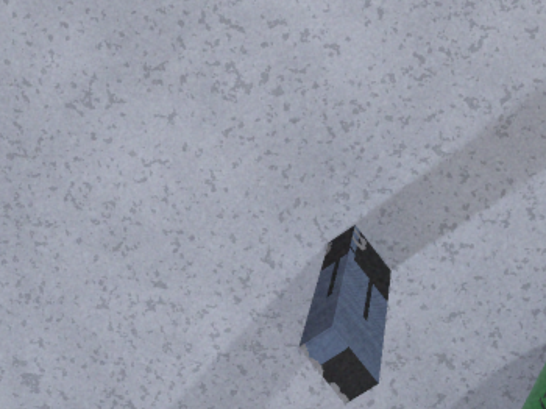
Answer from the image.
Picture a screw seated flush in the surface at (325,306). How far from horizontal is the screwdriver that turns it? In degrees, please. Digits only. 0
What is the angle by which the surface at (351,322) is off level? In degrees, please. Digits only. 90
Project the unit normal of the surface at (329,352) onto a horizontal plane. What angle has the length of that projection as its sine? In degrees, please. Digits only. 0
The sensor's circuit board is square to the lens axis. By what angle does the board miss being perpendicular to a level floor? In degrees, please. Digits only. 68
